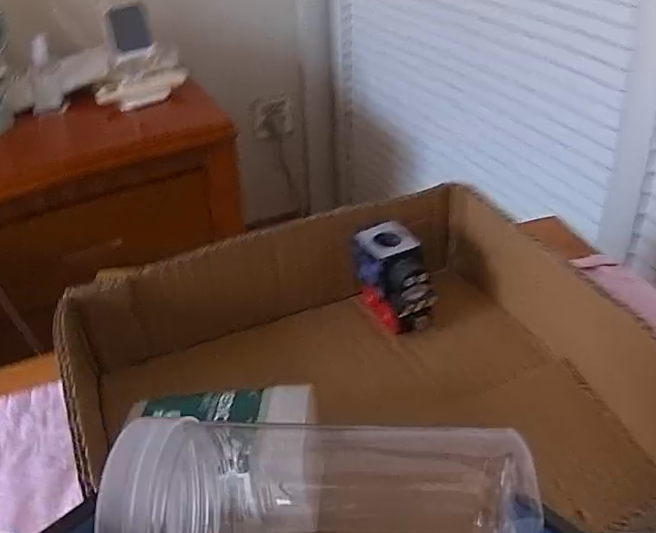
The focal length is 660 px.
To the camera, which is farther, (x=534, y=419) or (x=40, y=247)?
(x=40, y=247)

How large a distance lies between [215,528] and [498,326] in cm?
28.2

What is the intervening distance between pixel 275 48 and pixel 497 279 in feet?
3.286

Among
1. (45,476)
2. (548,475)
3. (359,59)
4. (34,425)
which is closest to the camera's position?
(548,475)

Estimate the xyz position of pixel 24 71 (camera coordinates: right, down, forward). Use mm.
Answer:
(-475, -321, 941)

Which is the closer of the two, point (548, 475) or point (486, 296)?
point (548, 475)

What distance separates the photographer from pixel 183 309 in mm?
363

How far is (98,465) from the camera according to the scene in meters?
0.245

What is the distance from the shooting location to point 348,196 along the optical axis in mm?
1434

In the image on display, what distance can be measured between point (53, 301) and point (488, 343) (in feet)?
2.277

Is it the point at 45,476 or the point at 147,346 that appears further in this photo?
the point at 147,346

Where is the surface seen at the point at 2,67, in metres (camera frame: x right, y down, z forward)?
(-0.493, -0.318, 0.898)

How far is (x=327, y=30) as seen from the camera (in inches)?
49.41

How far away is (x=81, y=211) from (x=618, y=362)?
716 mm

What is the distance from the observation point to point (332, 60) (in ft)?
4.229

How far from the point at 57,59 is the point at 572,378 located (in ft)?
3.396

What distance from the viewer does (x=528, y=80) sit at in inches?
31.58

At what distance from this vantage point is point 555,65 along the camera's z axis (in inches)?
29.43

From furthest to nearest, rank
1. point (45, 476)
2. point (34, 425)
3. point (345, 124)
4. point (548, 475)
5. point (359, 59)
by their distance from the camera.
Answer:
point (345, 124) → point (359, 59) → point (34, 425) → point (45, 476) → point (548, 475)

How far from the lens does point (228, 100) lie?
1.275m

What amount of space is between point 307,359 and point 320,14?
103.2cm

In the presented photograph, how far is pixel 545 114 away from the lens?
31.31 inches

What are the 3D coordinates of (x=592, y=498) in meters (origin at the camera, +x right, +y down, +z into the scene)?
(0.122, 0.103, 0.271)
